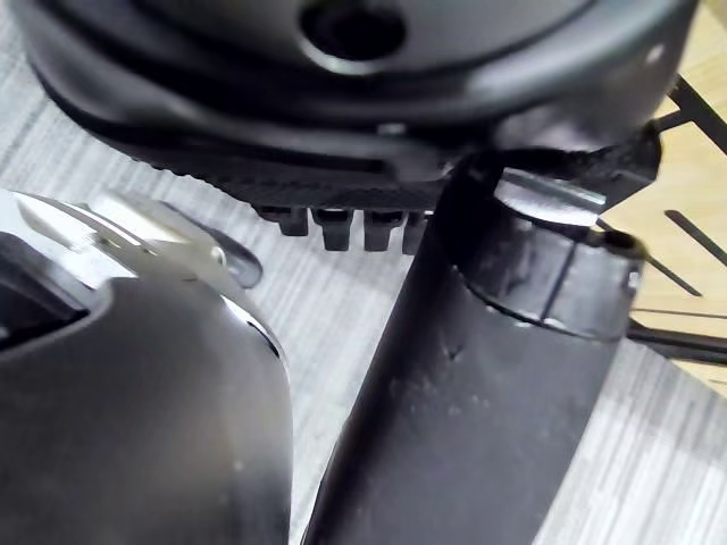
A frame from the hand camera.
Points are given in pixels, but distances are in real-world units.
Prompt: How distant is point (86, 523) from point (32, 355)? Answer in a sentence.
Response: The straight-line distance between point (32, 355) and point (86, 523) is 38 mm.

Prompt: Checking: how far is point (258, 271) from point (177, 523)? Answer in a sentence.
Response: A string stretched from point (258, 271) to point (177, 523) would measure 540 mm.

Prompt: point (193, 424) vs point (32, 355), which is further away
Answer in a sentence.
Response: Of point (193, 424) and point (32, 355), the more distant from the viewpoint is point (193, 424).

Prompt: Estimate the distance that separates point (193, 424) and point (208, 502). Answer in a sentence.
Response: Measured in 3D, the distance from point (193, 424) to point (208, 502) is 21 mm.

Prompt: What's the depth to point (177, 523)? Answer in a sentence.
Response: In camera coordinates, point (177, 523) has a depth of 79 mm.

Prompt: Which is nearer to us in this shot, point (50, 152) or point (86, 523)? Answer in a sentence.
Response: Of point (50, 152) and point (86, 523), the shallower in depth is point (86, 523).

